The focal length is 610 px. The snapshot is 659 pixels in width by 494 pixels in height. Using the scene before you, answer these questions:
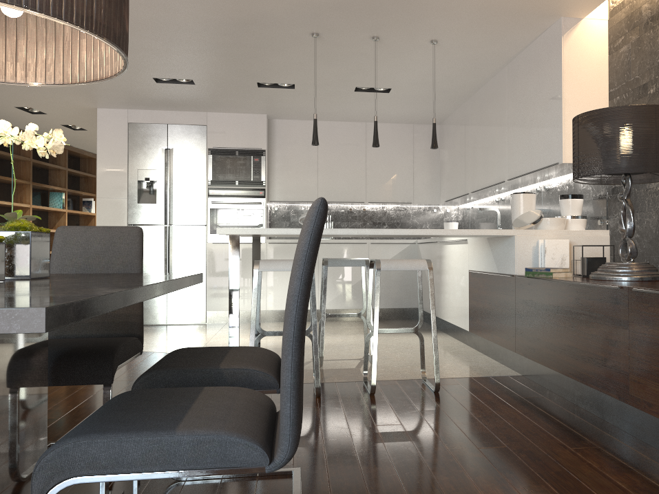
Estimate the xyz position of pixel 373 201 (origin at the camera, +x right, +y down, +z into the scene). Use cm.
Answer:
(56, -58, 770)

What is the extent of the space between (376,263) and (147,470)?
2.45 meters

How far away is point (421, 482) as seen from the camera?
86.7 inches

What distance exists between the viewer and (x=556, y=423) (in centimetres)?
288

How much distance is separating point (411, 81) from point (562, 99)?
2.00 m

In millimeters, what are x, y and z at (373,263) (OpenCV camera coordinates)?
(285, 104, 3894)

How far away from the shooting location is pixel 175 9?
4266 mm

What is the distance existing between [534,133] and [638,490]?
3143mm

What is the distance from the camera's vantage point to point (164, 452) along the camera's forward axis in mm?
1242

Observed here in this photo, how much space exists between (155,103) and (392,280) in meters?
3.39

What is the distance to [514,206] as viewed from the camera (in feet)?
14.4

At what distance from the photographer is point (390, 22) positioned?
170 inches

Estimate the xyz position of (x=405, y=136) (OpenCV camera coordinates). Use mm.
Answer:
(975, -1423, 7724)

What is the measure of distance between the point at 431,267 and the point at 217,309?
4.25 meters

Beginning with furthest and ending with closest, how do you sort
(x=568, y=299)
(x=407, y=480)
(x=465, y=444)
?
1. (x=568, y=299)
2. (x=465, y=444)
3. (x=407, y=480)

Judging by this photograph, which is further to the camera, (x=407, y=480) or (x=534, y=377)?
(x=534, y=377)

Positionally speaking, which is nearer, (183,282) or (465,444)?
(183,282)

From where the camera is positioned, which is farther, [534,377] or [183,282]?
[534,377]

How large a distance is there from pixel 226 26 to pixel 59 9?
315 centimetres

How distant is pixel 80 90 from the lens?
21.3 feet

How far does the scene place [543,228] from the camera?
416 centimetres

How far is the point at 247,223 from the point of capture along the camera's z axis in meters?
7.37

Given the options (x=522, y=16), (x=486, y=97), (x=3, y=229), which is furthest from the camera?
(x=486, y=97)
